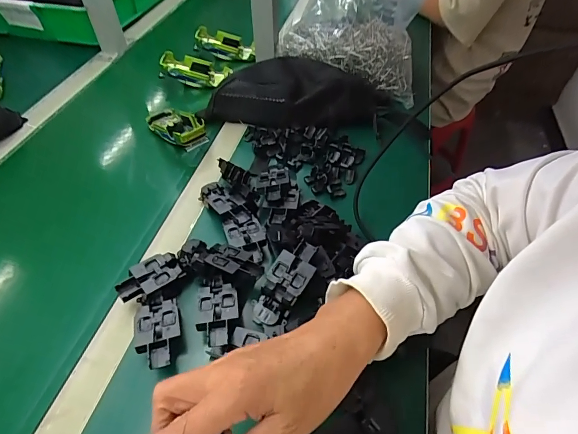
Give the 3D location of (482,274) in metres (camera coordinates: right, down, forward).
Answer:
(0.165, 0.049, 0.320)

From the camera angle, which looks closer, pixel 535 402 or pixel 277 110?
pixel 535 402

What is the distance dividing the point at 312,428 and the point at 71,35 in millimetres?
948

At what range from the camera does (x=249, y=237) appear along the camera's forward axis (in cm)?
45.2

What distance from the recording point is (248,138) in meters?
0.608

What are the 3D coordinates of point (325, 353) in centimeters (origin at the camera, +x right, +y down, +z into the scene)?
(2.4, 9.1, 24.9)

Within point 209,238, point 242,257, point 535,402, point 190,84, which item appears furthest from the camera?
point 190,84

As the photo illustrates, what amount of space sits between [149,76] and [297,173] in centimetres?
51.3

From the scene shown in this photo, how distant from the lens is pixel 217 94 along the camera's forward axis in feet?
2.008

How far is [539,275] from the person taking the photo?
239mm

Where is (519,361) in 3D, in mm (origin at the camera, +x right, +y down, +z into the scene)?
(150, 94, 243)

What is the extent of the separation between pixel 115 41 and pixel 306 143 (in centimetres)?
54.2

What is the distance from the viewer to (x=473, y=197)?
1.077 feet

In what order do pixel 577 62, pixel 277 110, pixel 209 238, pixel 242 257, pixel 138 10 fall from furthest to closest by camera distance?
pixel 577 62, pixel 138 10, pixel 277 110, pixel 209 238, pixel 242 257

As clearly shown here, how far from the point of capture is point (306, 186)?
1.780ft

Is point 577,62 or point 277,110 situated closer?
point 277,110

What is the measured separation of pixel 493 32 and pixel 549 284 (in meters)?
0.932

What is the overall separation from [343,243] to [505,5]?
81.3 cm

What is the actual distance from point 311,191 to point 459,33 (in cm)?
64.1

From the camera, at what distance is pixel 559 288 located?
225mm

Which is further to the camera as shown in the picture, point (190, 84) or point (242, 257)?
point (190, 84)

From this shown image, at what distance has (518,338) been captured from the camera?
0.249 m

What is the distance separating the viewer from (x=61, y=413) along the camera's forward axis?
0.350 metres
